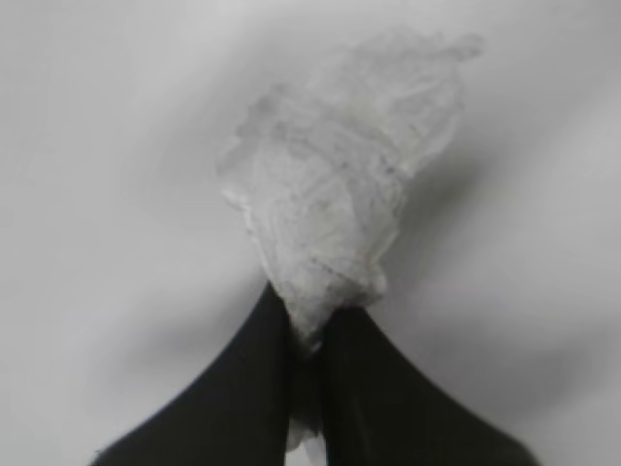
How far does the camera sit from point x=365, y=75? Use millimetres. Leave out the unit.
113
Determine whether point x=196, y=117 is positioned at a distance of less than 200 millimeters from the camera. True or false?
True
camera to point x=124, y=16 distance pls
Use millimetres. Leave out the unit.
114
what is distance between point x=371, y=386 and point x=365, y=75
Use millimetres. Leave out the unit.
72
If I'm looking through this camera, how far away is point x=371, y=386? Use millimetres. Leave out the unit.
73
